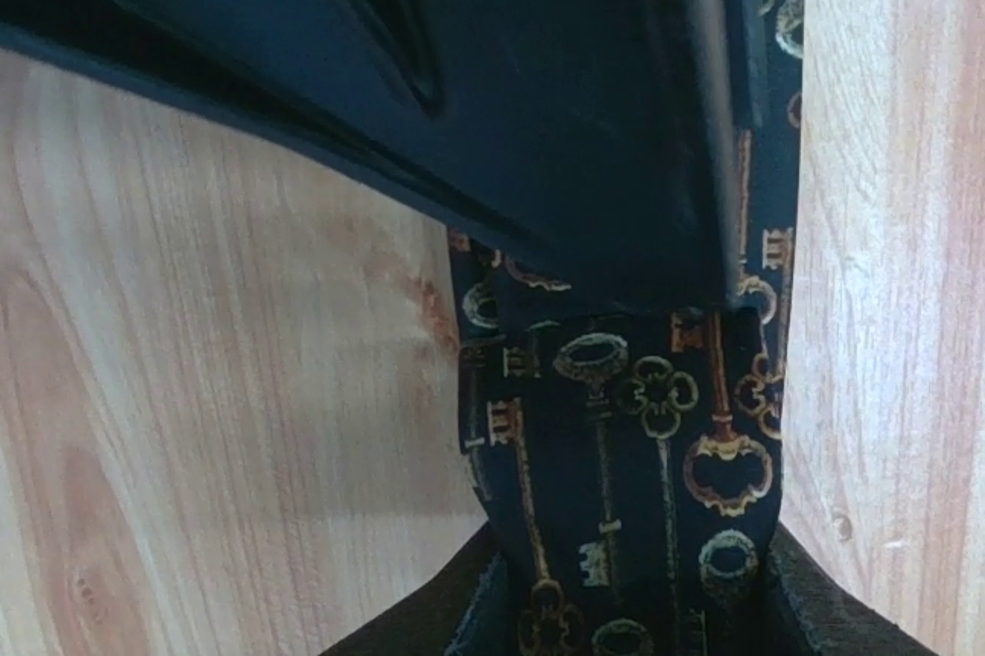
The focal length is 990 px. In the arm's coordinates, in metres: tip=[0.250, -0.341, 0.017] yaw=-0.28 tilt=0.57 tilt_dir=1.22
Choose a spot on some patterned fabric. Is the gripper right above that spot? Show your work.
Patterned fabric: at (618, 405)
Spot straight below the gripper: (637, 531)
Offset right in the image: about -0.004 m
Offset up in the image: about 0.028 m
Image right, in the arm's axes = (cos(yaw), sin(yaw)) = (cos(-0.28), sin(-0.28)) = (0.961, -0.276)
Image up, in the arm's axes = (-sin(yaw), cos(yaw)) = (0.276, 0.961)
Move = offset right * image right + offset up * image up = -0.004 * (0.961, -0.276) + 0.028 * (0.276, 0.961) = (0.004, 0.028) m
New position = tip + move = (0.250, -0.341) + (0.004, 0.028) = (0.254, -0.313) m
Length of the move = sqrt(0.004^2 + 0.028^2) = 0.028 m
Lined up (within 0.02 m)? 0.028 >= 0.02, so no
